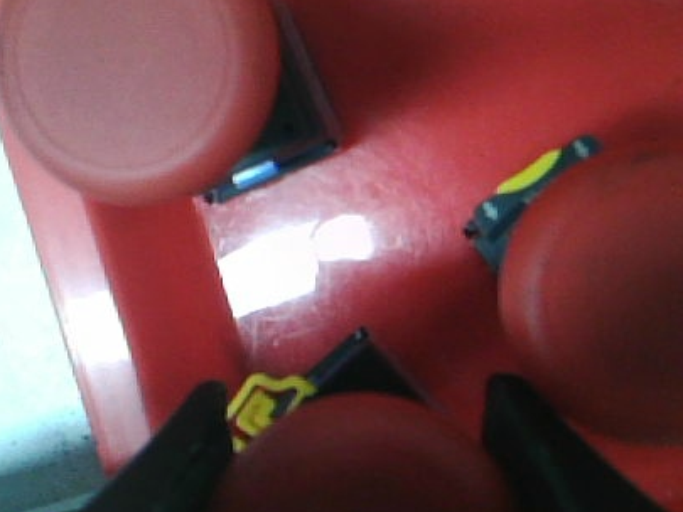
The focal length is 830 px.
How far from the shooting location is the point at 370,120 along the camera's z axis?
0.588ft

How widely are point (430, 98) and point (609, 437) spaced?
9.2 cm

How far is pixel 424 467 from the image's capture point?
0.091 metres

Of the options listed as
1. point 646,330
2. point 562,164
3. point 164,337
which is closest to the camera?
point 646,330

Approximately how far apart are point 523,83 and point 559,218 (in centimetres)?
7.9

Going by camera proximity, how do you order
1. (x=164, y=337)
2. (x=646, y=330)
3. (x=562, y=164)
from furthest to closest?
(x=164, y=337)
(x=562, y=164)
(x=646, y=330)

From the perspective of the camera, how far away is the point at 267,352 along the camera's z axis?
18.7 cm

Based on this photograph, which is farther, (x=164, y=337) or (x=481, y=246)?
(x=164, y=337)

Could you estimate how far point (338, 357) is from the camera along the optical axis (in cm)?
11.8

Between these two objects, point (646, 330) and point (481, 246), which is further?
point (481, 246)

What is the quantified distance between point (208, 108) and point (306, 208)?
0.077 m

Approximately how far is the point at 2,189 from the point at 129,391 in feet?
0.214

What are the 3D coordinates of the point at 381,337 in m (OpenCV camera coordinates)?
(0.009, 0.018, 0.185)

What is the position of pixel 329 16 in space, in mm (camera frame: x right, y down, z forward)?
(-3, -52, 177)

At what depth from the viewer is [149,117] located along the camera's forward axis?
10.7 cm

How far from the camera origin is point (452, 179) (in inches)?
7.03

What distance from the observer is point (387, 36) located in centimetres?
17.7

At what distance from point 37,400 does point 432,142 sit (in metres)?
0.109

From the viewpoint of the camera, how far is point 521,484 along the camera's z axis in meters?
0.094

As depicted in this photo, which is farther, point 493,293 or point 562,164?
point 493,293

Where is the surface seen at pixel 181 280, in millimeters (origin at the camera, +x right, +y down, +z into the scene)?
(-34, 5, 177)

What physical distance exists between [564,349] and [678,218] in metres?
0.021

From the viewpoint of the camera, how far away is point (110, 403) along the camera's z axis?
16.0cm
